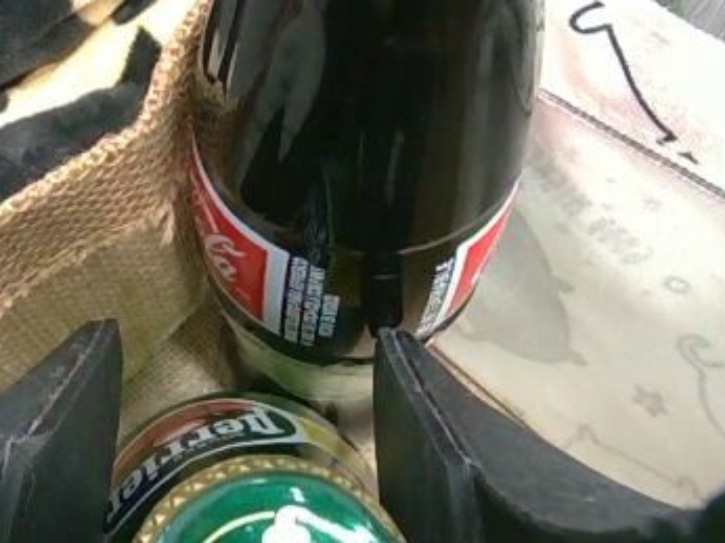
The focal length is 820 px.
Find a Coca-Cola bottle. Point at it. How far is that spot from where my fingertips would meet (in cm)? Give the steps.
Where the fingertips would meet: at (241, 347), depth ≈ 14.9 cm
Coca-Cola bottle: at (371, 45), depth ≈ 9.2 cm
Forward = object depth − fingertip depth = 9.2 − 14.9 = -5.7 cm
Right of the fingertips ≈ 1.5 cm
Down from the fingertips ≈ -4.0 cm
Straight-line distance = √(forward² + right² + down²) = √((-5.7)² + 1.5² + (-4.0)²) = 7.1 cm
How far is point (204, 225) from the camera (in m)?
0.141
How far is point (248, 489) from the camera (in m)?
0.094
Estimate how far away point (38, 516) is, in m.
0.089
